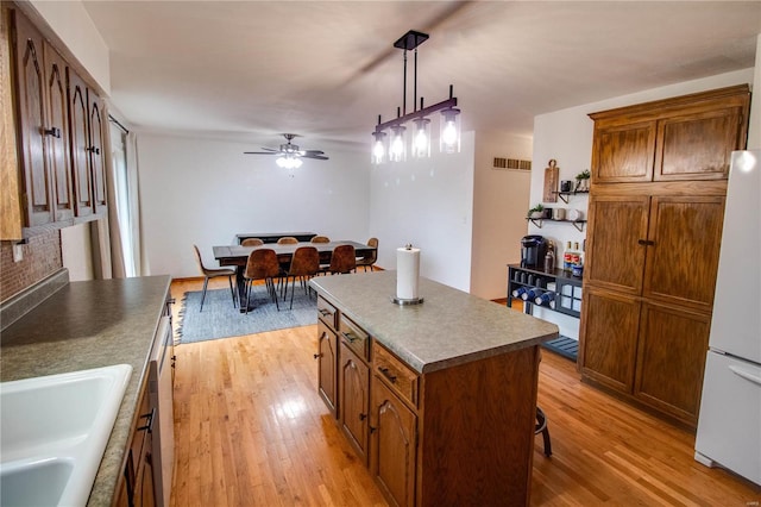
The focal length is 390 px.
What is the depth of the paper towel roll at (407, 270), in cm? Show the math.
Edges: (408, 247), (407, 300)
Actual size ≈ 28.8 cm
Apparent size = √((408 − 407)² + (300 − 247)²) = 53 px
Distance from the camera = focal length × actual size ÷ apparent size = 390 × 28.8 ÷ 53 = 211.9 cm
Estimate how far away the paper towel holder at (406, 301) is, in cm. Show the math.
Edges: (392, 301), (423, 302)
Actual size ≈ 17.2 cm
Apparent size = √((423 − 392)² + (302 − 301)²) = 31 px
Distance from the camera = focal length × actual size ÷ apparent size = 390 × 17.2 ÷ 31 = 216.4 cm
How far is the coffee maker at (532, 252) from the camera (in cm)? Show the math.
Edges: (535, 234), (535, 269)
Actual size ≈ 36.6 cm
Apparent size = 269 − 234 = 35 px
Distance from the camera = focal length × actual size ÷ apparent size = 390 × 36.6 ÷ 35 = 407.8 cm
